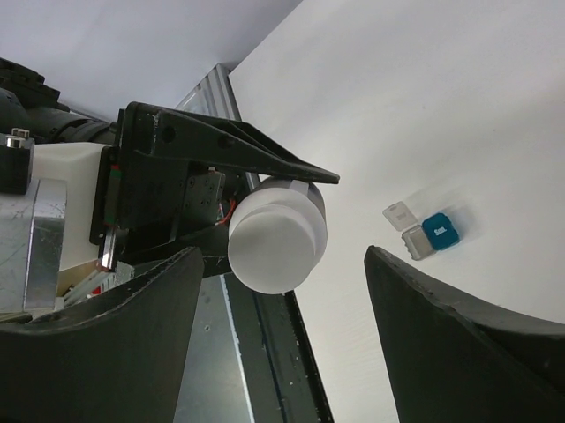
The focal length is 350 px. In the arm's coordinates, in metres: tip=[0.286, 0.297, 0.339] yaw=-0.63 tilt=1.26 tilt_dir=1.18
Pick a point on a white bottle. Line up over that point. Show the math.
White bottle: at (277, 225)
Where the gripper would land: (289, 254)
Offset right in the image ≈ -0.002 m
Offset up in the image ≈ 0.012 m
Image right, in the arm's axes = (cos(yaw), sin(yaw)) = (cos(-0.63), sin(-0.63)) = (0.808, -0.589)
Image up, in the arm's axes = (-sin(yaw), cos(yaw)) = (0.589, 0.808)
Move = offset right * image right + offset up * image up = -0.002 * (0.808, -0.589) + 0.012 * (0.589, 0.808) = (0.005, 0.011) m
New position = tip + move = (0.286, 0.297) + (0.005, 0.011) = (0.291, 0.308) m
Distance to move = sqrt(0.005^2 + 0.011^2) = 0.012 m
Lined up to begin with (within 0.02 m)? 0.012 < 0.02, so yes
